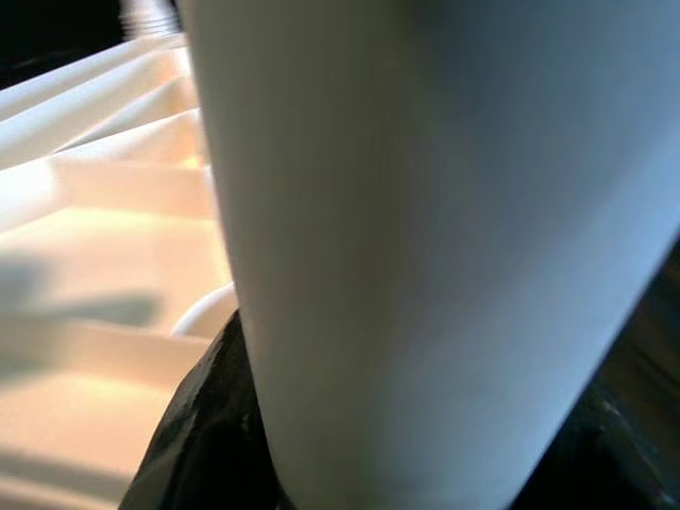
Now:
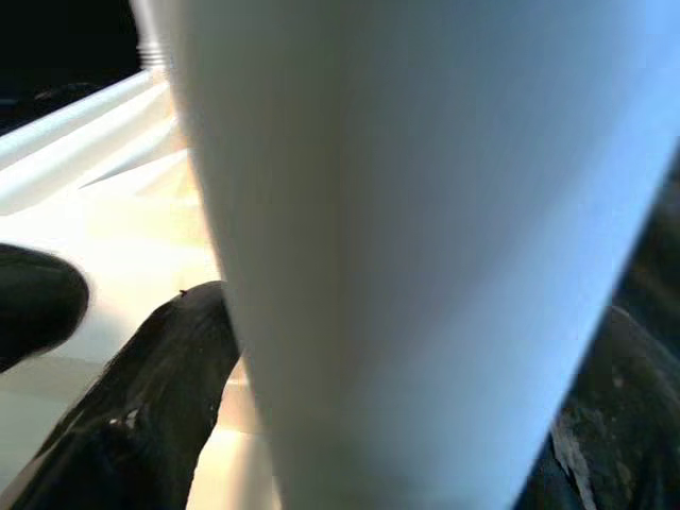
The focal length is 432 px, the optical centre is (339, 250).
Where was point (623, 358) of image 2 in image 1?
on the gripper
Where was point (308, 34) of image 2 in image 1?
out of view
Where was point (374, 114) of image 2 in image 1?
out of view
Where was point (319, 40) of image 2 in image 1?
out of view
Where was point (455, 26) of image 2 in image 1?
out of view
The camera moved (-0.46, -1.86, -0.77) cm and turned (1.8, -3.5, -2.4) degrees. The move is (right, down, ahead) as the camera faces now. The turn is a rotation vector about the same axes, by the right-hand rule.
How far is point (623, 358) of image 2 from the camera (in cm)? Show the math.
Same point in image 1: it moves with the camera, so can't triangulate
Depth by eye: about 6.1 cm
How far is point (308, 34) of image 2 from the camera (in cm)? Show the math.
Same point in image 1: out of view, so can't triangulate
Depth by eye: about 4.5 cm
